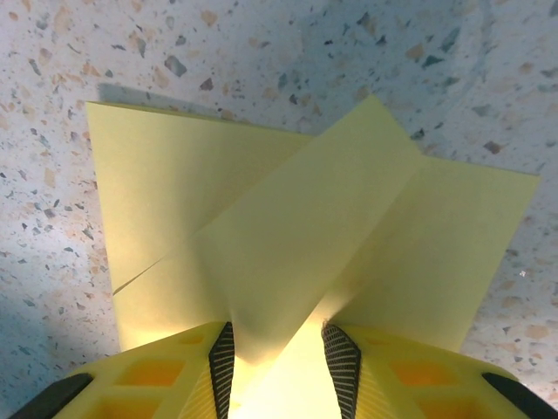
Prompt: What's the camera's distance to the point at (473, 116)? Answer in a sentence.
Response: Relative to the camera, the point at (473, 116) sits at a depth of 6.2 cm.

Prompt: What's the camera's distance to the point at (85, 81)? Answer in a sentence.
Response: Relative to the camera, the point at (85, 81) sits at a depth of 7.7 cm.

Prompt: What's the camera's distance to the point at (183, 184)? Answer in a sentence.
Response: Relative to the camera, the point at (183, 184) sits at a depth of 8.1 cm.

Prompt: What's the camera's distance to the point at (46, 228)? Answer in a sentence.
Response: Relative to the camera, the point at (46, 228) sits at a depth of 9.8 cm.

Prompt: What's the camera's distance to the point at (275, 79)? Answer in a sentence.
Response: Relative to the camera, the point at (275, 79) sits at a depth of 6.7 cm.

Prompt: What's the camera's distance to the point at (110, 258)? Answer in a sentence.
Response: Relative to the camera, the point at (110, 258) sits at a depth of 9.7 cm.

